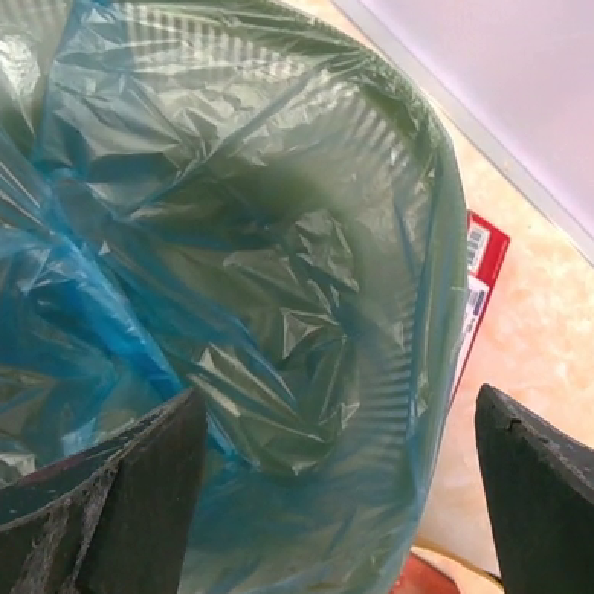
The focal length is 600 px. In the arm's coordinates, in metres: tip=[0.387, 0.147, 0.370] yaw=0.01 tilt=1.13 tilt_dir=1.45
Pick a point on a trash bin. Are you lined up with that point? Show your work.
Trash bin: at (151, 185)
Going straight down, the gripper lands at: (268, 429)
Offset right in the image ≈ -0.056 m
Offset up in the image ≈ 0.094 m
Image right, in the arm's axes = (cos(yaw), sin(yaw)) = (cos(0.01), sin(0.01)) = (1.000, 0.010)
Image up, in the arm's axes = (-sin(yaw), cos(yaw)) = (-0.010, 1.000)
Move = offset right × image right + offset up × image up = -0.056 × (1.000, 0.010) + 0.094 × (-0.010, 1.000) = (-0.057, 0.093) m
New position = tip + move = (0.387, 0.147) + (-0.057, 0.093) = (0.330, 0.240) m
Distance to move = √((-0.057)² + 0.093²) = 0.109 m
Lined up (within 0.02 m)? 0.109 ≥ 0.02, so no
